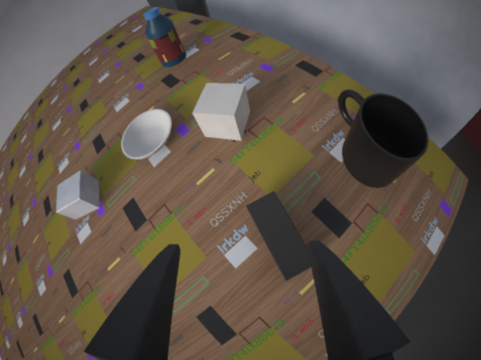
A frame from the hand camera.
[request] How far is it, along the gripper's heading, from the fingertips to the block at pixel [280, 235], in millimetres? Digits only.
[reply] 70
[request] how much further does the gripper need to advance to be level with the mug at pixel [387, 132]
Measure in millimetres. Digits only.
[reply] 164
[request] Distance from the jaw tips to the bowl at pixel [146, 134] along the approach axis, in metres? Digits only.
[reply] 0.238
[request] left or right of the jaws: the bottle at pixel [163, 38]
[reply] left
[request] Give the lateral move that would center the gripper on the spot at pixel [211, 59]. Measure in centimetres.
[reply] left: 5.5
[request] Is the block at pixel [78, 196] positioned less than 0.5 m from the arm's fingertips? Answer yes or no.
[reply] yes
